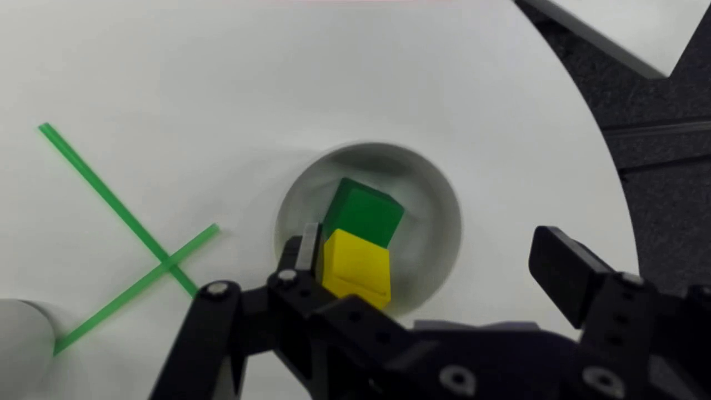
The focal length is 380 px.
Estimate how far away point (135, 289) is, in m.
0.34
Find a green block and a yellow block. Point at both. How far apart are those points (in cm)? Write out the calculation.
Green block: at (364, 213), depth ~ 31.0 cm
Yellow block: at (356, 260), depth ~ 28.6 cm
Gap across the image ~ 3.5 cm
Depth gap = 31.0 - 28.6 = 2.4 cm
Total distance = sqrt(gap across the image**2 + depth gap**2) = sqrt(3.5**2 + 2.4**2) = 4.2 cm
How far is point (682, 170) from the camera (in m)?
1.38
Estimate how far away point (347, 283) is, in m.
0.27
